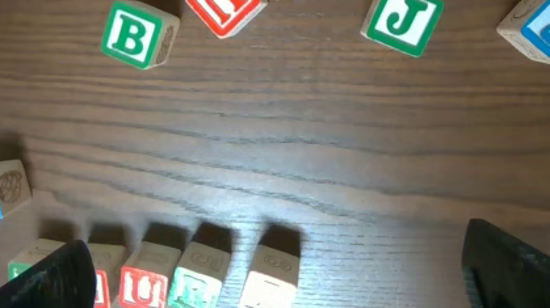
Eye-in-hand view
### Tell me which way, left or right, the TCP should go for the green cube @ column 404, row 13.
right

### Estimate depth: the green cube @ column 404, row 13.
about 210 mm

